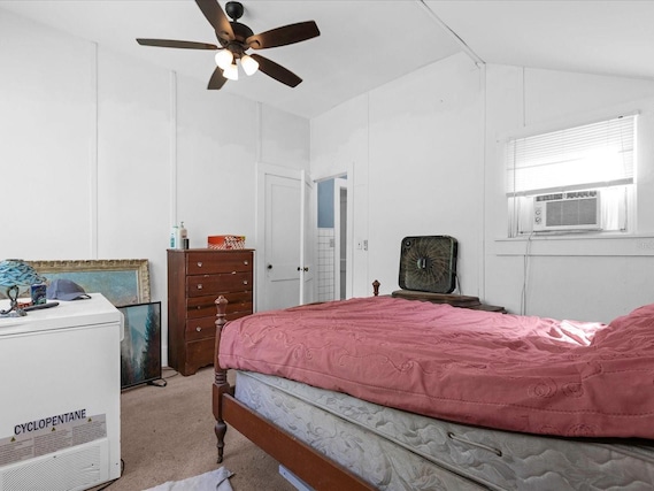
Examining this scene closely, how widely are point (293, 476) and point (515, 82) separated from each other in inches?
132

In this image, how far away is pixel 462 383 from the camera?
42.8 inches

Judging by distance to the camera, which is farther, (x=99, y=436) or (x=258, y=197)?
(x=258, y=197)

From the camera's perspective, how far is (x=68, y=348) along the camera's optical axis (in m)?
1.68

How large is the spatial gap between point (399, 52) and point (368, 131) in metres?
1.00

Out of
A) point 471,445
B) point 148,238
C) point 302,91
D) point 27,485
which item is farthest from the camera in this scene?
point 302,91

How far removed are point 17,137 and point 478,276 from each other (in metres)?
4.18

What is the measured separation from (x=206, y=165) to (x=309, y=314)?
2.63m

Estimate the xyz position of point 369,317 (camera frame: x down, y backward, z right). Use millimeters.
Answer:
(453, -2172, 261)

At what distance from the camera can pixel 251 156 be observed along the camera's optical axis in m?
4.36

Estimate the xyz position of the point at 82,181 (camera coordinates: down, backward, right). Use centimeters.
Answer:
(-60, -310, -227)

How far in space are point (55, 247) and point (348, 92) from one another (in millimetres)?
3492

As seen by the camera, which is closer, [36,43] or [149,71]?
[36,43]

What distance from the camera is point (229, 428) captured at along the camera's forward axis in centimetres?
238

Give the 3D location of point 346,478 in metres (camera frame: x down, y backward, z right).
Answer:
(0.88, -1.31, 0.07)

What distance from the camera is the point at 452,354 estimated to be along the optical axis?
4.43 feet

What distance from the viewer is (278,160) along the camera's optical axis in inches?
183

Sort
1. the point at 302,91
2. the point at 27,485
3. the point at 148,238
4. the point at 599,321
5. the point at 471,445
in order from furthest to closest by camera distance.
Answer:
the point at 302,91 → the point at 148,238 → the point at 599,321 → the point at 27,485 → the point at 471,445

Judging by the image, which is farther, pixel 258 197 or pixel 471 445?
pixel 258 197

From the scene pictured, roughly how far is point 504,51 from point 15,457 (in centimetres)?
396

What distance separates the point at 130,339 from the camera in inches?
123

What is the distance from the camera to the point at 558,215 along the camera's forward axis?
274cm

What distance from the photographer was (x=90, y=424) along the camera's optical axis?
5.66ft
